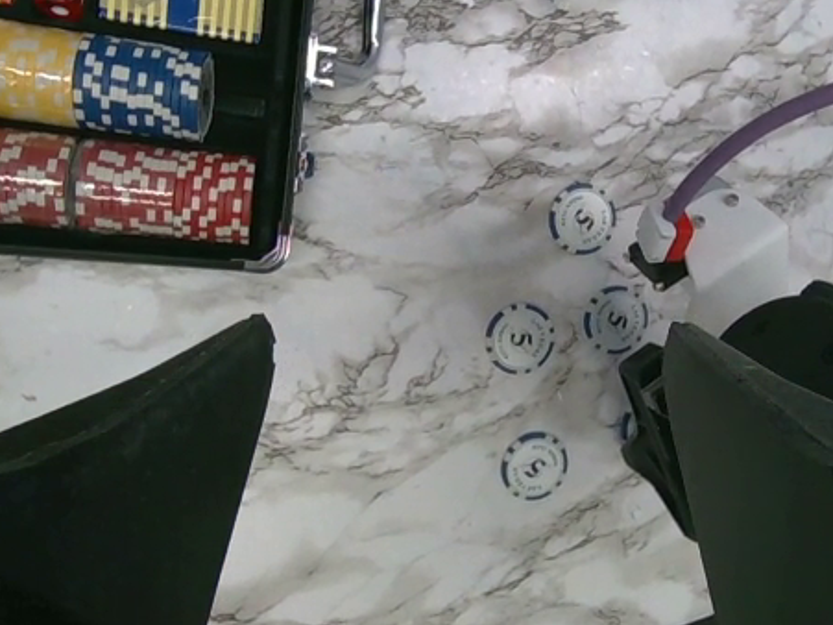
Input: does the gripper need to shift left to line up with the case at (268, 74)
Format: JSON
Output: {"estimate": true}
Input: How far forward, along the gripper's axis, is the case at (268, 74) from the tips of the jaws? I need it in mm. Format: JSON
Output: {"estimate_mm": 186}
